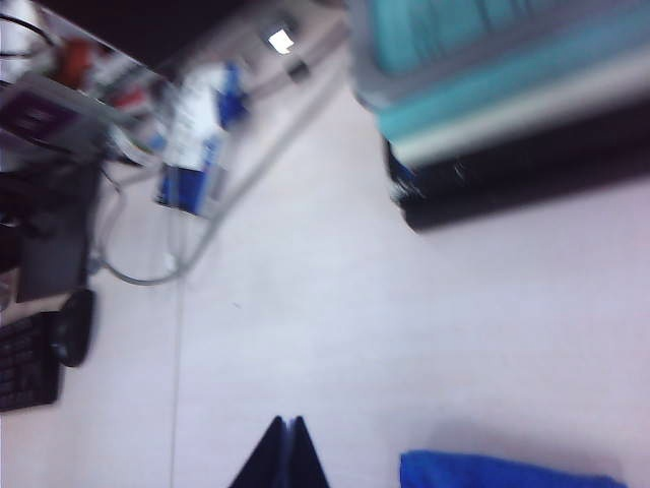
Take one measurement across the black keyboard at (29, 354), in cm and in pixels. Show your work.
Real size ≈ 13.3 cm
Endpoints: (29, 317), (29, 406)
Size in pixels = 406 − 317 = 89 px
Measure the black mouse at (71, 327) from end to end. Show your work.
Real size ≈ 10.4 cm
Endpoints: (65, 365), (77, 291)
Size in pixels = √((77 − 65)² + (365 − 291)²) = 75 px
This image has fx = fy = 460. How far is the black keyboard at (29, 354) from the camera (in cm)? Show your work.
Depth = focal length × real size ÷ size in pixels = 460 × 13.3 ÷ 89 = 68.7 cm
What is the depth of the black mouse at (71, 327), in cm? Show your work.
Depth = focal length × real size ÷ size in pixels = 460 × 10.4 ÷ 75 = 63.8 cm
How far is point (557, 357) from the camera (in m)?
0.321
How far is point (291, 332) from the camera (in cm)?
46.3
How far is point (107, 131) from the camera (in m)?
0.713
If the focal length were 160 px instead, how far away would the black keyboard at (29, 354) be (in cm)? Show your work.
Depth = focal length × real size ÷ size in pixels = 160 × 13.3 ÷ 89 = 23.9 cm
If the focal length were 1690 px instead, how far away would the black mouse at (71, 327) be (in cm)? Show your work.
Depth = focal length × real size ÷ size in pixels = 1690 × 10.4 ÷ 75 = 234.3 cm
